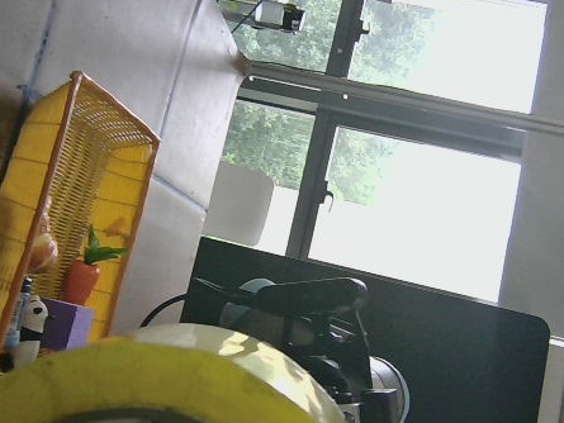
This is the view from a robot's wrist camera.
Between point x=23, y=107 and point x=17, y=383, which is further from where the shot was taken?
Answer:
point x=23, y=107
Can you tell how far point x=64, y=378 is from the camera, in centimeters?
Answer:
12.1 cm
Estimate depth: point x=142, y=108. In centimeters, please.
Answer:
101.4 cm
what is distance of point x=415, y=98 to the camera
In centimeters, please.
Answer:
143.4 cm
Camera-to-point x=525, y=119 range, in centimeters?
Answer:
139.1 cm
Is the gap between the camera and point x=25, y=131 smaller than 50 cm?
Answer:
no
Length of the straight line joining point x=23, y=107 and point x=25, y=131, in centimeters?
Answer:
3.2 cm
